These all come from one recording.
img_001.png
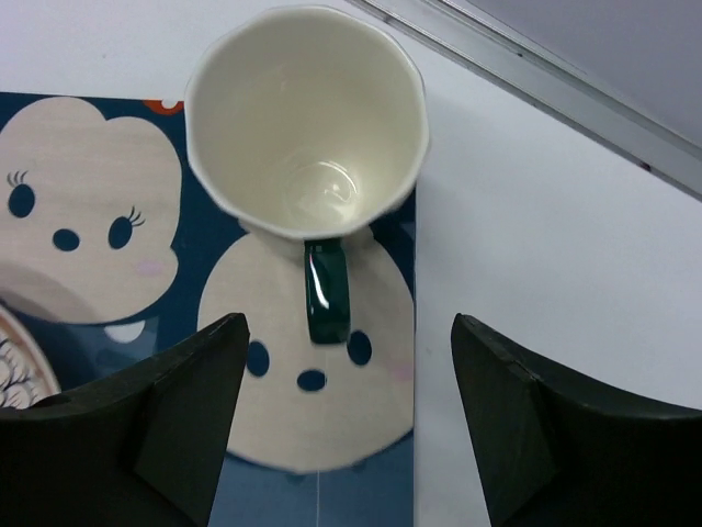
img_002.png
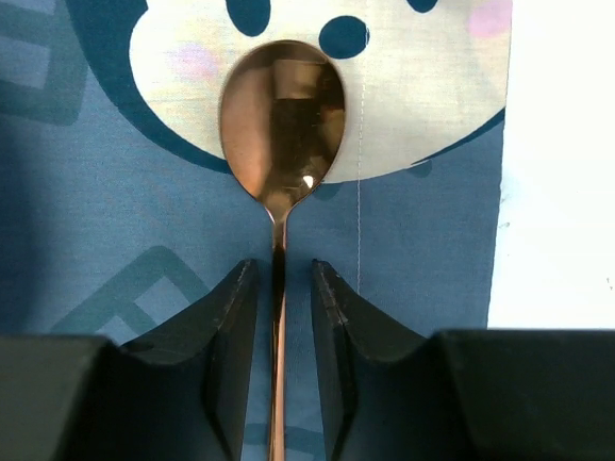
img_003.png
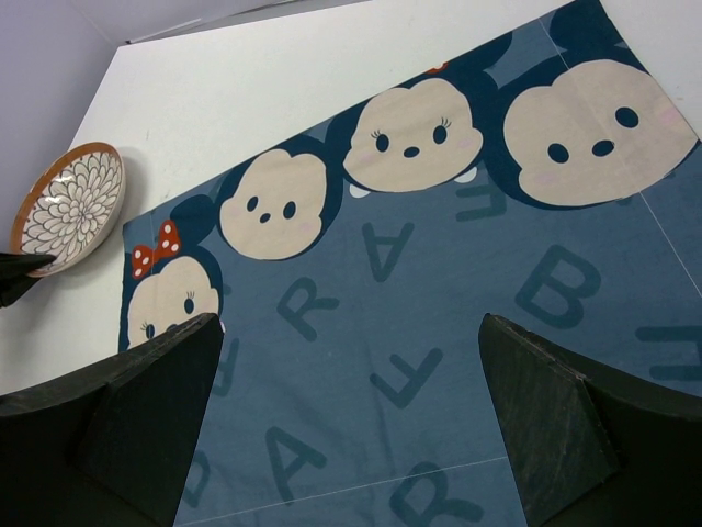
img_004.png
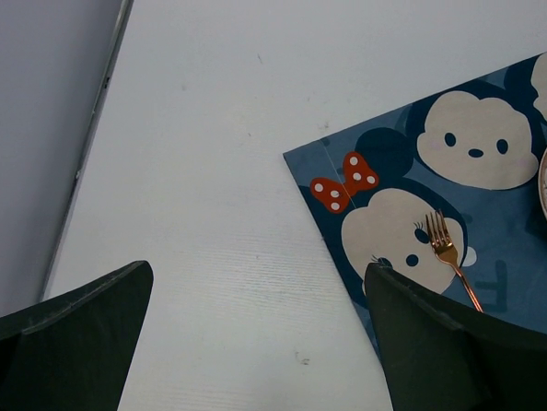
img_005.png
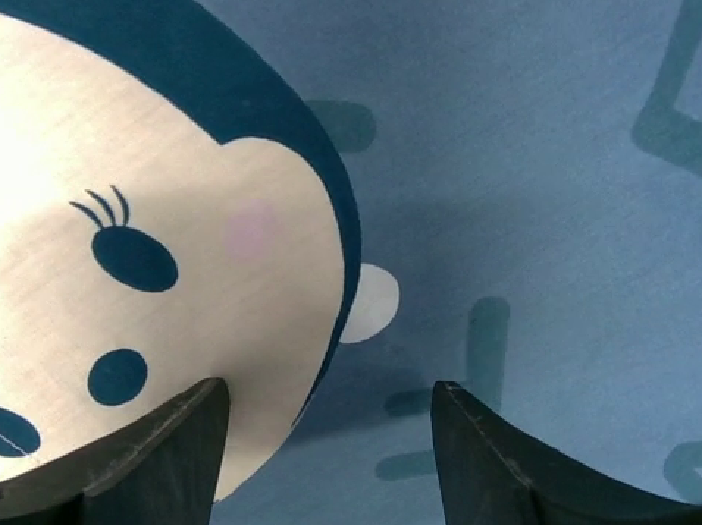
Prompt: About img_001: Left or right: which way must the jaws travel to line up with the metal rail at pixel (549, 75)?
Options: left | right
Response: right

